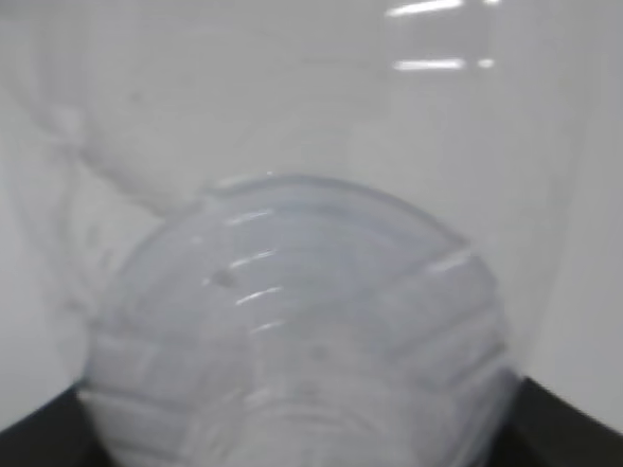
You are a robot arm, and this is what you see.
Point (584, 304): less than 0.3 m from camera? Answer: no
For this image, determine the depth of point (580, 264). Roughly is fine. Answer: 0.39 m
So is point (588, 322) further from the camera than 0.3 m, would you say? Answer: yes
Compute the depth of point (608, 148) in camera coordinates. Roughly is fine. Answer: 0.36 m
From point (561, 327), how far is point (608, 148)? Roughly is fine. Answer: 0.14 m
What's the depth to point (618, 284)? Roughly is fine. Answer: 0.38 m
